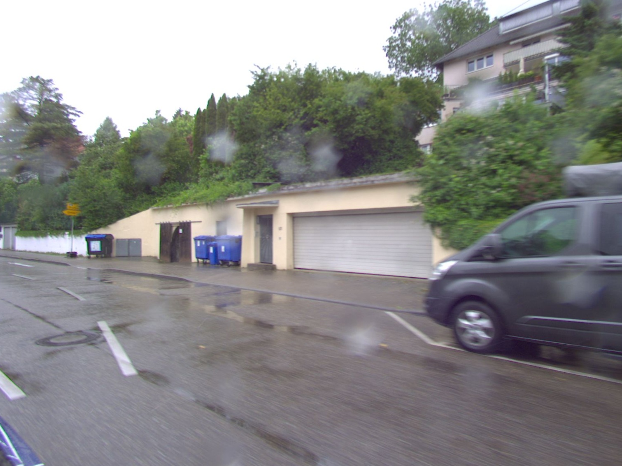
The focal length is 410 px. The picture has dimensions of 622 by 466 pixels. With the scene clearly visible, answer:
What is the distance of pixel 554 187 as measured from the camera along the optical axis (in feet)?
29.7

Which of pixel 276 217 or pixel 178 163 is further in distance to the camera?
pixel 178 163

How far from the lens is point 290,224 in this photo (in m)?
16.2

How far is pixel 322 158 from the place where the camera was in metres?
20.2

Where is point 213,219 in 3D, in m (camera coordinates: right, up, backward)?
(-4.82, 0.63, -20.53)

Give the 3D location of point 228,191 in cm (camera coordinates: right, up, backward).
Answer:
(-378, 187, -1904)

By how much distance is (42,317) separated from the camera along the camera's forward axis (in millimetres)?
8618

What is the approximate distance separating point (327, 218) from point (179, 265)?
11603 mm

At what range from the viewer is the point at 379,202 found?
12.9 m

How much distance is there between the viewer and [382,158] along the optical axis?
22.5 m

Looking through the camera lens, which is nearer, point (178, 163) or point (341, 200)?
point (341, 200)

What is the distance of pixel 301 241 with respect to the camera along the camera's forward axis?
52.4 ft

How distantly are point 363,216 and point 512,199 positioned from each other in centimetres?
531

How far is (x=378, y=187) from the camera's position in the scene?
41.6 feet

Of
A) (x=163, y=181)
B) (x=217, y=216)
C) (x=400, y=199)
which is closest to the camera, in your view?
(x=400, y=199)

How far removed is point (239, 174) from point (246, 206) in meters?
2.87

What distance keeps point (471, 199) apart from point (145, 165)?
22947 mm

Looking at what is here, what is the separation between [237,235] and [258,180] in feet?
9.35

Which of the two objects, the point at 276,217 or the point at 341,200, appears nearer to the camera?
the point at 341,200

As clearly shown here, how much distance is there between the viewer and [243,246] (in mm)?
17521

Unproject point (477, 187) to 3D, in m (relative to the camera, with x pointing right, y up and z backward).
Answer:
(3.96, 1.05, -9.57)

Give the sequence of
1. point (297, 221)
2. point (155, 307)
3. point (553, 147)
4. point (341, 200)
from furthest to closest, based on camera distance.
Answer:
point (155, 307) → point (297, 221) → point (341, 200) → point (553, 147)

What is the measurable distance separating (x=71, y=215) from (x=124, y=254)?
4.44m
